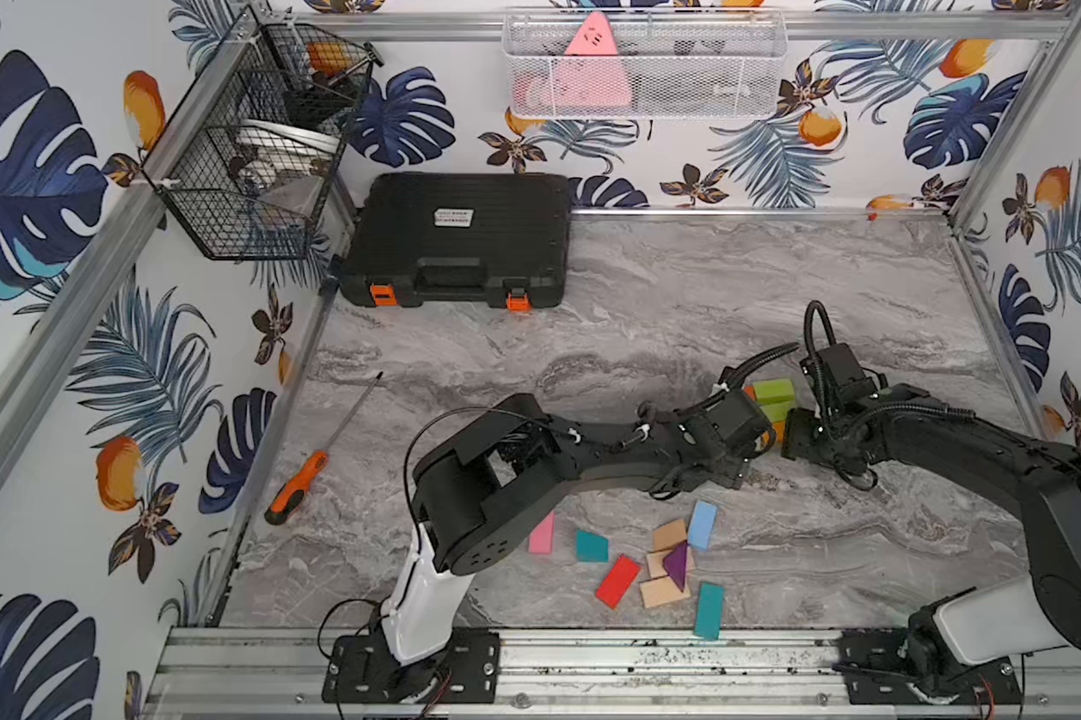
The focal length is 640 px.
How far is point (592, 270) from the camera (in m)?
1.15
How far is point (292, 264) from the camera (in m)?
1.09
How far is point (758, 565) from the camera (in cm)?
84.1
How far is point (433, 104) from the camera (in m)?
1.09
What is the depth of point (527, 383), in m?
1.01
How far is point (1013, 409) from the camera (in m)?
0.99
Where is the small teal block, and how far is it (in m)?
(592, 546), 0.857 m
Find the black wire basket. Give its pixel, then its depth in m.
(279, 101), 0.958 m
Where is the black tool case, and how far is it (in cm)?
(434, 241), 111.8 cm
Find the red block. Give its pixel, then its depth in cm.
(616, 582), 82.3 cm
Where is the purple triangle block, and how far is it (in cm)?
(675, 560), 80.9 cm
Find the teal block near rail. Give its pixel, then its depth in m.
(707, 619), 0.795 m
